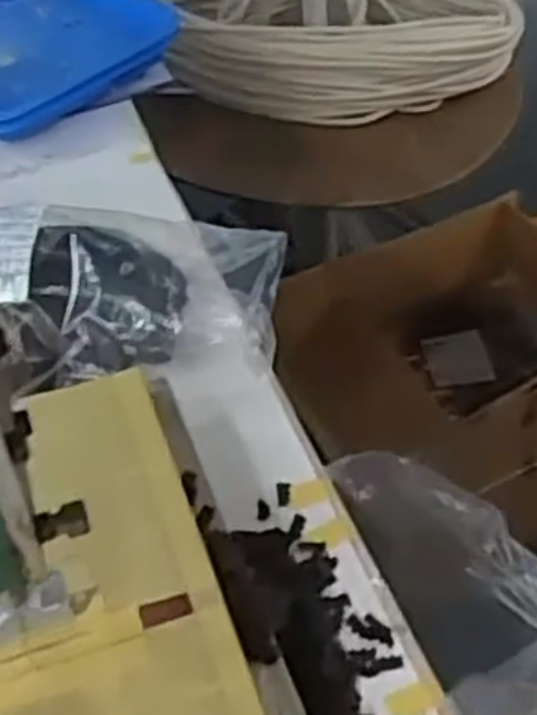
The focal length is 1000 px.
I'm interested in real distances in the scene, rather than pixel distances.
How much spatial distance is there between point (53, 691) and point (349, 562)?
187 mm

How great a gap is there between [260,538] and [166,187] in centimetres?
38.1

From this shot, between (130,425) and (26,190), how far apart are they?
1.251ft

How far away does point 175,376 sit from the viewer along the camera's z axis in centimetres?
66.4

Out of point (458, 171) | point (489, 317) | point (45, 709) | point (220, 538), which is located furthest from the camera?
point (489, 317)

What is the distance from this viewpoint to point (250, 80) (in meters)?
1.456

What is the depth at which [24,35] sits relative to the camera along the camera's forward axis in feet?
3.261

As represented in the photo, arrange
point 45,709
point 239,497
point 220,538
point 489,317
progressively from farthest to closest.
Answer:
point 489,317 > point 239,497 > point 220,538 > point 45,709

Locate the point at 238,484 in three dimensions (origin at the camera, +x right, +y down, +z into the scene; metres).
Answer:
(-0.019, 0.077, 0.622)

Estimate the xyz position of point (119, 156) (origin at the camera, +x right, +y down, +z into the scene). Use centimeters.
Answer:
(-13.1, -17.7, 86.3)

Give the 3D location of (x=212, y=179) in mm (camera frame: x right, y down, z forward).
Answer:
(-79, -253, 1399)

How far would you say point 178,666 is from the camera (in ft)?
1.543

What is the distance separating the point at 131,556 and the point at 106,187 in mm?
449

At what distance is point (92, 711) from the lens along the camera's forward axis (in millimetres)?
459

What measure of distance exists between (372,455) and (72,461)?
193 millimetres

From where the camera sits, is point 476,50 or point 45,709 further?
point 476,50

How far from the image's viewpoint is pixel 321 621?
55.3 cm

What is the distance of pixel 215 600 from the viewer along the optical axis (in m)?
0.494

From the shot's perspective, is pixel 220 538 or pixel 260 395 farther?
pixel 260 395

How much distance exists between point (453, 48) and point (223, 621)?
1125 mm

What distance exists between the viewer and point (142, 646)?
479mm

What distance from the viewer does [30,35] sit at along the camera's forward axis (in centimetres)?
99.8

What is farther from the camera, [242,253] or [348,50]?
[348,50]
